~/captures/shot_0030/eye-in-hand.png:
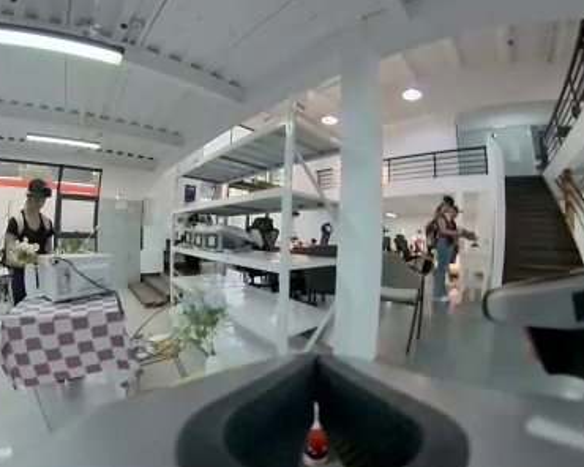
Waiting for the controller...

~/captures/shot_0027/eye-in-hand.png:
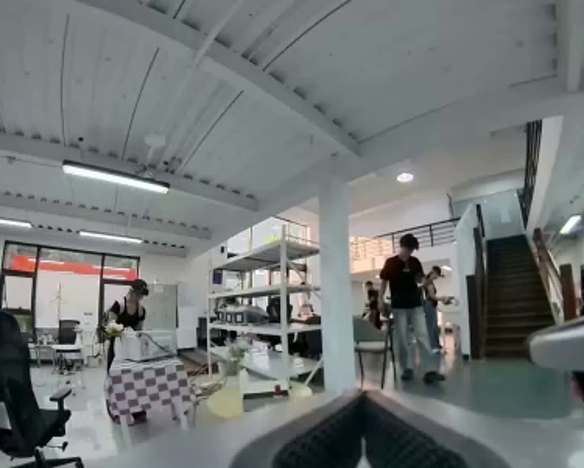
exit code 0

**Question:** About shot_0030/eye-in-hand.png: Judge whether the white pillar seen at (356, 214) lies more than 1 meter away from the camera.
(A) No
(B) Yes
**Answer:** B

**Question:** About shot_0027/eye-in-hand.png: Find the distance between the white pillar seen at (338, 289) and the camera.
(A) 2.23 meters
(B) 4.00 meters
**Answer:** A

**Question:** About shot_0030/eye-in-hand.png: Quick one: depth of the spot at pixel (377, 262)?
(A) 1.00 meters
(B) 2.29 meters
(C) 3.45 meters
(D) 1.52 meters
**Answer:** D

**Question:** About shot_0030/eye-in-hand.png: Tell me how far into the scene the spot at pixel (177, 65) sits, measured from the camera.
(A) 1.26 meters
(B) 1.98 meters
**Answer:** B

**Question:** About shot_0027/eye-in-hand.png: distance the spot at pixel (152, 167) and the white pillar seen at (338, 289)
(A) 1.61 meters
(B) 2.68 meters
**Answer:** B

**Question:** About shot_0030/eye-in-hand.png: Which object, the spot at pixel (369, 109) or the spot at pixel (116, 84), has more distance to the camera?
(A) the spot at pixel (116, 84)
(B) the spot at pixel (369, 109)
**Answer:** A

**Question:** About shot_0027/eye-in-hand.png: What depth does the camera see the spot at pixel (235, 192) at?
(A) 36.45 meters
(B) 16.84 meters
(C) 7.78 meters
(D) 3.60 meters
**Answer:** D

